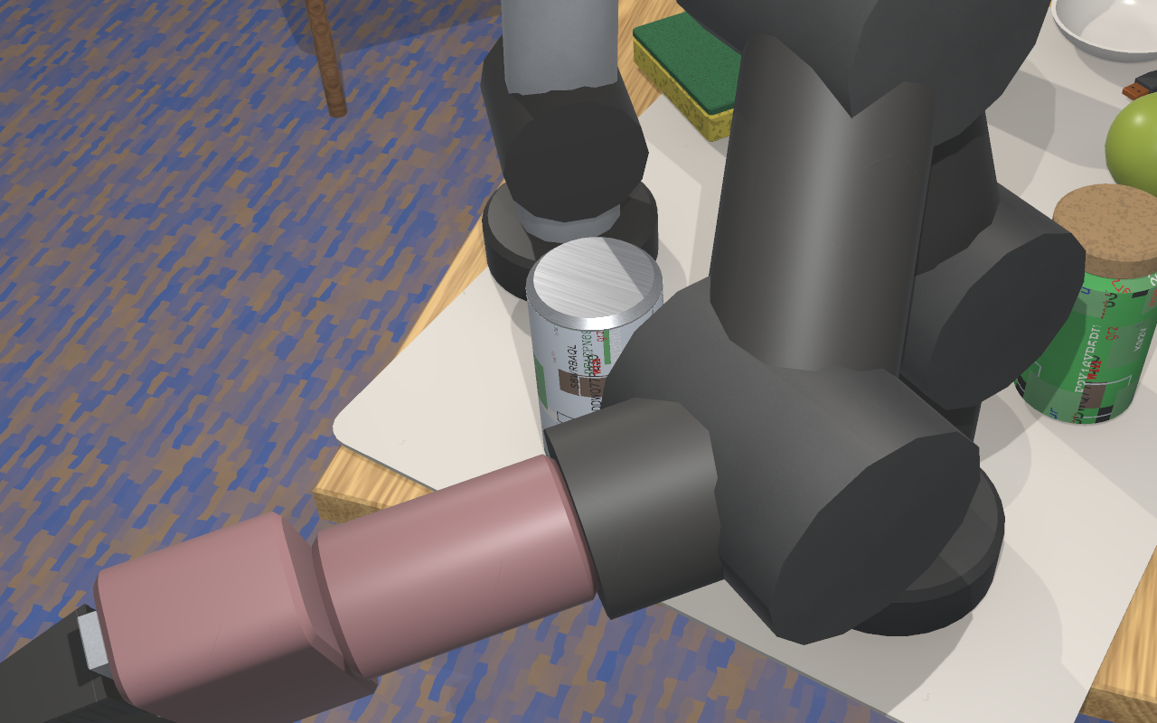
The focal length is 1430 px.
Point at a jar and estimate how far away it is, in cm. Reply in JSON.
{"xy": [1103, 310], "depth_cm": 69.9}
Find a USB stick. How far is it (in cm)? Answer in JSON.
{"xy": [1142, 86], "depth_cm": 96.1}
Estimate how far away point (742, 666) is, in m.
1.474
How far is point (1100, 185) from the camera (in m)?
0.716
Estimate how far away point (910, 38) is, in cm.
41.7
